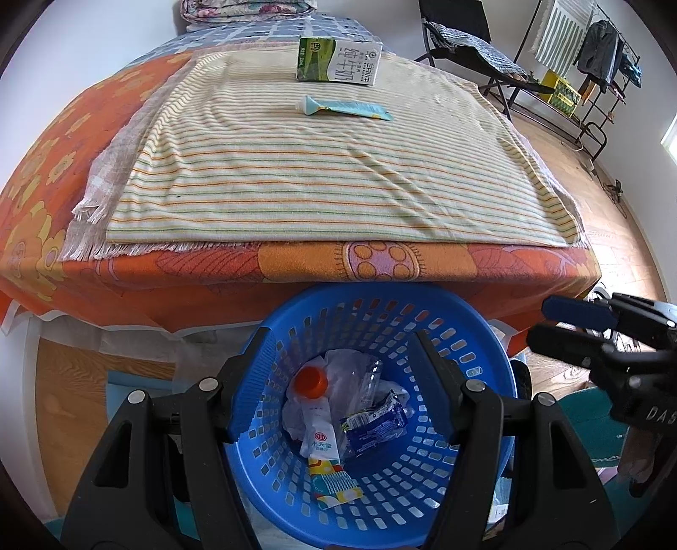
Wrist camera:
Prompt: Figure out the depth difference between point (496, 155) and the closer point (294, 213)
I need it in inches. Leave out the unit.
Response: 4.0

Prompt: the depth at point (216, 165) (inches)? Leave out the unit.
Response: 7.3

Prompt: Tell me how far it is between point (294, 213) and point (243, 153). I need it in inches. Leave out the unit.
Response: 3.1

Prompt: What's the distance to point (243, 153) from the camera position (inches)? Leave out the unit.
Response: 7.6

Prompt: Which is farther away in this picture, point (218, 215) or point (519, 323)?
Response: point (519, 323)

